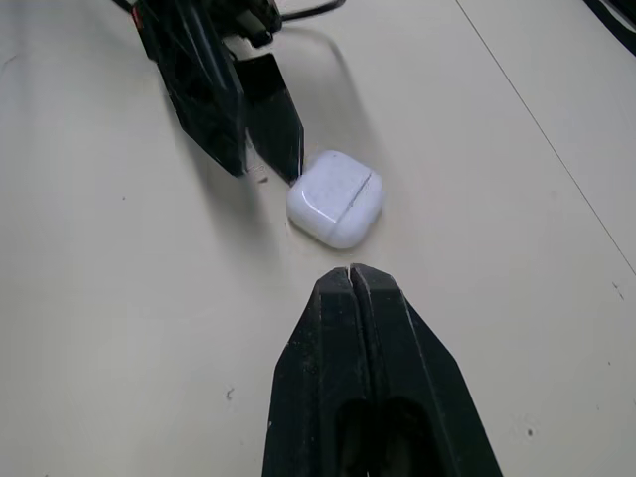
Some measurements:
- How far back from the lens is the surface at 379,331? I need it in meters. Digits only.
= 0.067
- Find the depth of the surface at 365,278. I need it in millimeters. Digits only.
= 82
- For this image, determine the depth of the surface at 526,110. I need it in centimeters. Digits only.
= 32.7
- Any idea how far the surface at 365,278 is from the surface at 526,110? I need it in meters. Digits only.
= 0.320
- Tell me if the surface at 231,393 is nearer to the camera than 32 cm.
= Yes.
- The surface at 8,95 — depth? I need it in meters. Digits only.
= 0.211
